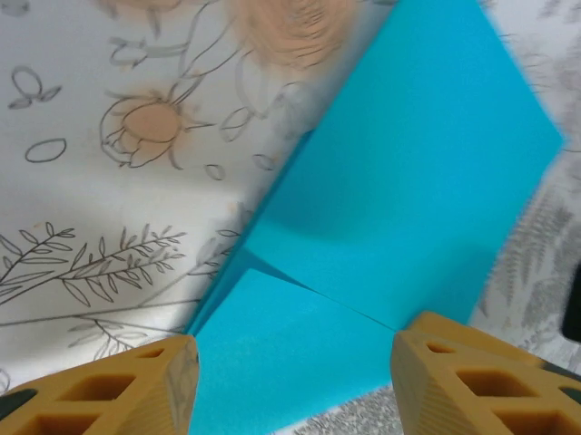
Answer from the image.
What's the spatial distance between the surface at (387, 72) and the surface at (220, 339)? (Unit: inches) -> roughly 4.1 in
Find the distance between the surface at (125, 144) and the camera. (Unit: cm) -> roughly 8.6 cm
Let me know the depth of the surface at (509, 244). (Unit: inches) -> roughly 8.9 in
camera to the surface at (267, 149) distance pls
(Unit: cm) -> roughly 10.8 cm
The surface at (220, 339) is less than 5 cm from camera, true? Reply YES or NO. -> NO
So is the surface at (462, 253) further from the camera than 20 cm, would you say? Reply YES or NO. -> NO
